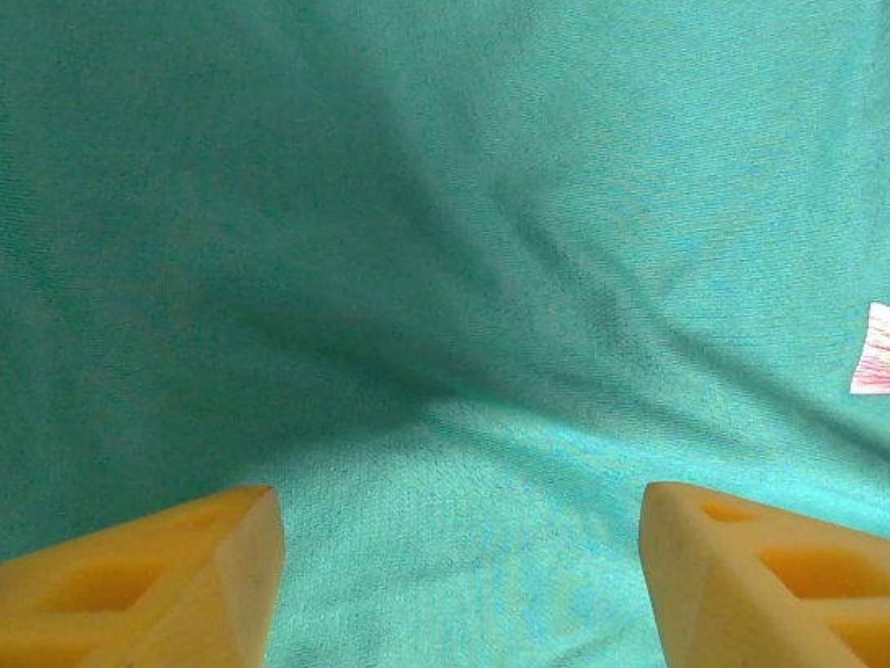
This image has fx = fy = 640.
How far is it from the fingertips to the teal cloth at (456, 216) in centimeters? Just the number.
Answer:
5.0
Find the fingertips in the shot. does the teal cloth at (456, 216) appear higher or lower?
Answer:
higher
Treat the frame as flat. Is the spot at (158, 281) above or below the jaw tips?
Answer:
above
